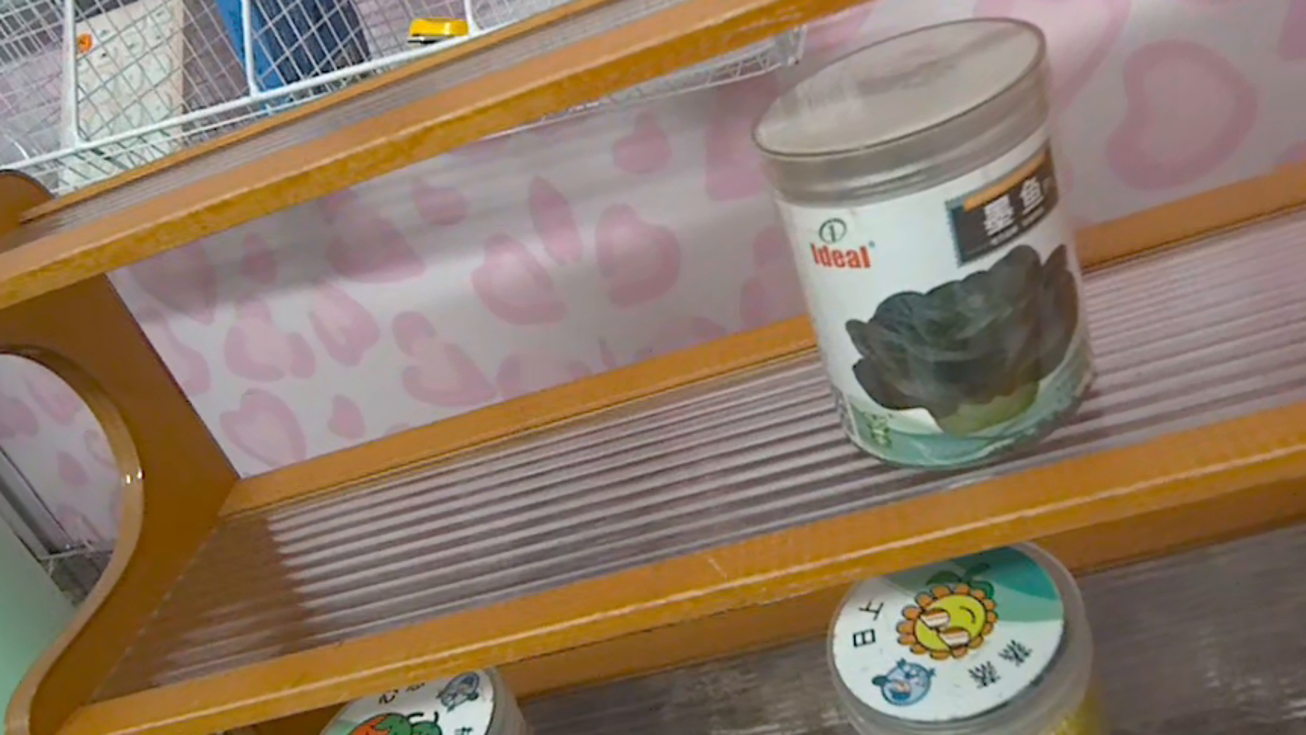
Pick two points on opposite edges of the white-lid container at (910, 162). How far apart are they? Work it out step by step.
Real size: about 7.5 cm
Edges: (803, 289), (1063, 210)
Apparent size = sqrt((1063 - 803)^2 + (289 - 210)^2) = 272 px
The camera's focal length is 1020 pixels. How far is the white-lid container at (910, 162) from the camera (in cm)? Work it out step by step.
Depth = focal length * real size / apparent size = 1020 * 7.5 / 272 = 28.1 cm
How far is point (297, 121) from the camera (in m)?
0.355
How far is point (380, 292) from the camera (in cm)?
68.9
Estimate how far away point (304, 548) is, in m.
0.407
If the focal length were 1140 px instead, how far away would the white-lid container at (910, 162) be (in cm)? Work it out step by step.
Depth = focal length * real size / apparent size = 1140 * 7.5 / 272 = 31.4 cm
